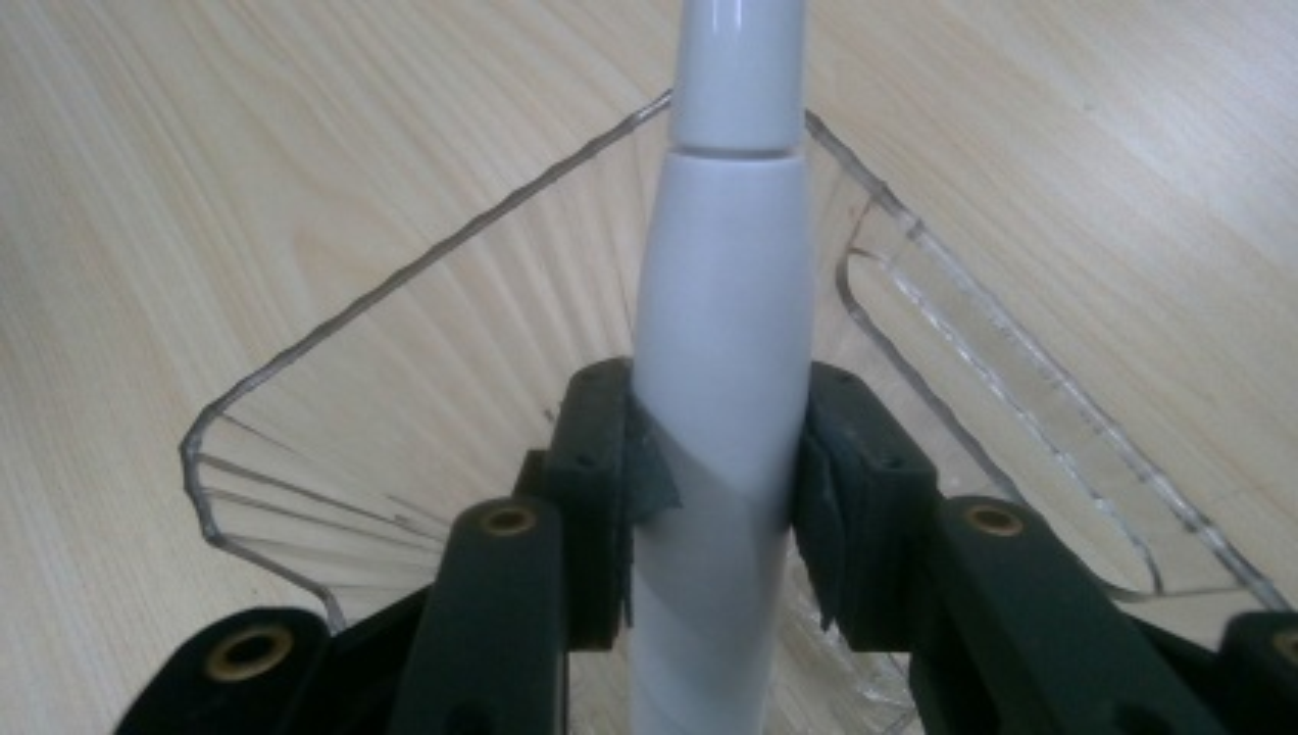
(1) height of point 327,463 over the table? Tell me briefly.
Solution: Measured up from the table, point 327,463 is at 0.0 centimeters.
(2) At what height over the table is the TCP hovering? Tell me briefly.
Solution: To bring its tips level with the table, the hand must descend 7.6 centimeters.
